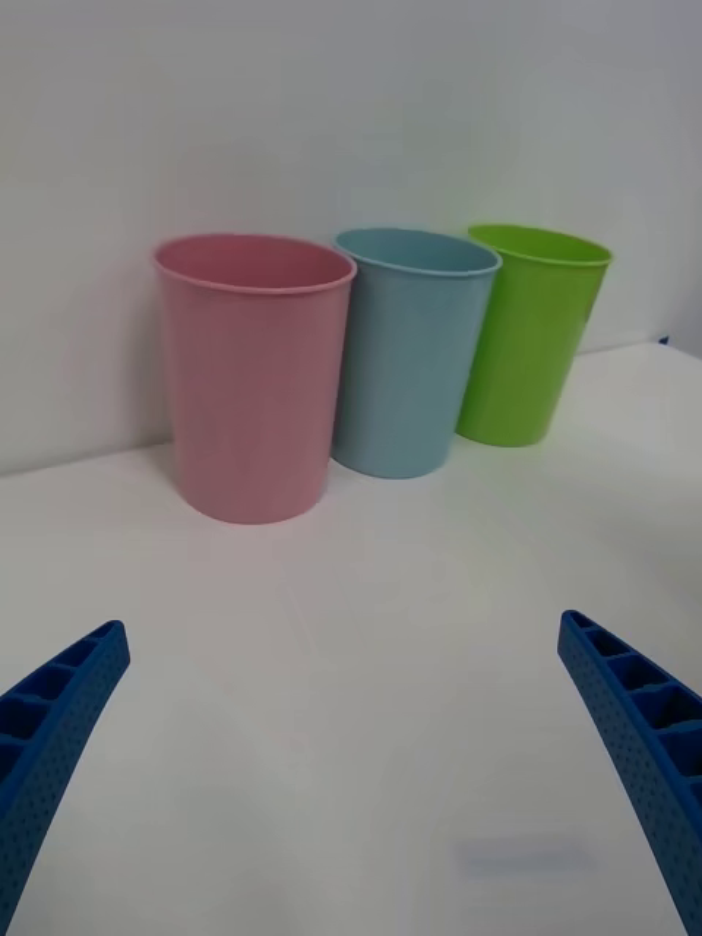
Operator: Keeping the lime green bin near (541, 300) where it is, which way must the pink bin near (255, 353) be moved to reach it, right or left?
Robot: right
Operator: Looking at the gripper camera image, is the pink bin near (255, 353) wider than 40 cm? Answer yes or no.
Robot: No.
Operator: In relation to the light blue bin near (416, 319), is the lime green bin near (541, 300) right or left in the image?
Robot: right
